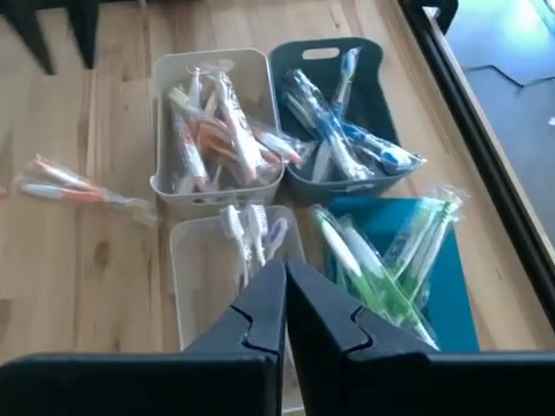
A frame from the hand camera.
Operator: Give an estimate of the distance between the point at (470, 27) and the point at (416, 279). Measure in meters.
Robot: 1.944 metres
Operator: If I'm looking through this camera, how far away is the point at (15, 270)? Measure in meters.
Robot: 0.399 metres
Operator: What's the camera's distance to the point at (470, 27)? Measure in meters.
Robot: 1.861 metres
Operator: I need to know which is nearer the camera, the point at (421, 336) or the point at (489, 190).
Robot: the point at (421, 336)
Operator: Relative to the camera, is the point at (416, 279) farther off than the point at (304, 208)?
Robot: nope
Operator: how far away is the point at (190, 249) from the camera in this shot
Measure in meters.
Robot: 0.397 metres
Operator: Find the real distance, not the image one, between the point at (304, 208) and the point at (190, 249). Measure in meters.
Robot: 0.138 metres
